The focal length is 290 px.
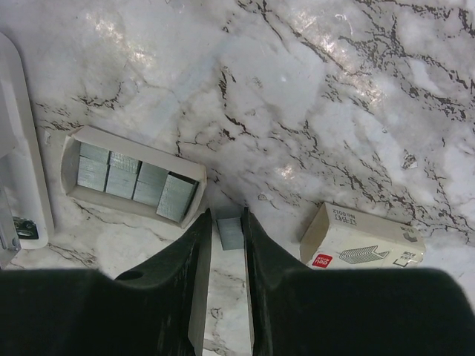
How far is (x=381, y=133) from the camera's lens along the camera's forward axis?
0.13m

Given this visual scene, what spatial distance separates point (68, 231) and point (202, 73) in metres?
0.11

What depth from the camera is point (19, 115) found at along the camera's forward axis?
0.11 meters

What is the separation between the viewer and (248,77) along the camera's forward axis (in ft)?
0.37

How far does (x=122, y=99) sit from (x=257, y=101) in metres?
0.06

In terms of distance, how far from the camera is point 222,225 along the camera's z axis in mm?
150

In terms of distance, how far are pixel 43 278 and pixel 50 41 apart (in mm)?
105

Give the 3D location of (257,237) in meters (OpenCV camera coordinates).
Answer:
(0.006, 0.021, 0.104)

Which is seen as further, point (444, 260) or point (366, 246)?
point (444, 260)

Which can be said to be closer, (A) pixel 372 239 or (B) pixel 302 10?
(B) pixel 302 10

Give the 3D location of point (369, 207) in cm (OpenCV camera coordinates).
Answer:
(6.6, 1.4, 14.8)

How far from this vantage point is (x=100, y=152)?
0.400 feet

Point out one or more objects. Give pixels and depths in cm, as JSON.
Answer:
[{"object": "open white tray", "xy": [71, 148], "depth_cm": 11.7}, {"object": "small grey staple strip", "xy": [230, 233], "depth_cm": 15.2}, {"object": "small white cardboard box", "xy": [364, 237], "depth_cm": 13.8}]

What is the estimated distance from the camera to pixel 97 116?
121mm

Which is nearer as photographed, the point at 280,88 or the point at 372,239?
the point at 280,88

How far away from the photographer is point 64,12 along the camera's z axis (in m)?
0.10

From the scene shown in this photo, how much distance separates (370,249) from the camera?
0.465ft

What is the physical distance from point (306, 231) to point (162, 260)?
92mm
